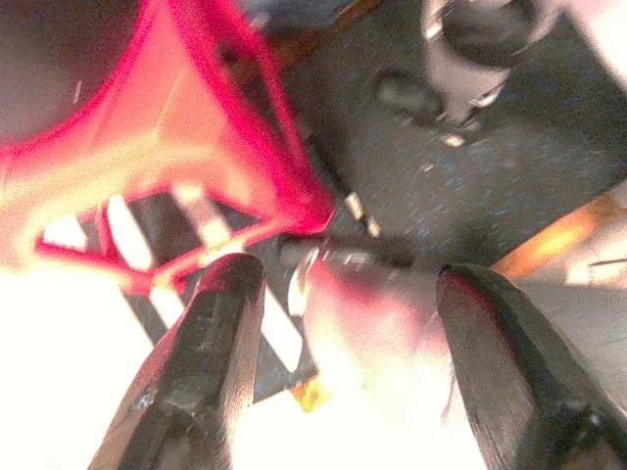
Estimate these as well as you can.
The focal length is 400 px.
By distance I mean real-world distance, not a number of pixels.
- the point at x=267, y=340 → the point at x=64, y=325 length: 47.0 centimetres
- nearest to cam (the point at x=184, y=113|the point at x=390, y=169): the point at x=184, y=113
- camera range to the point at x=267, y=340: 69.8 centimetres
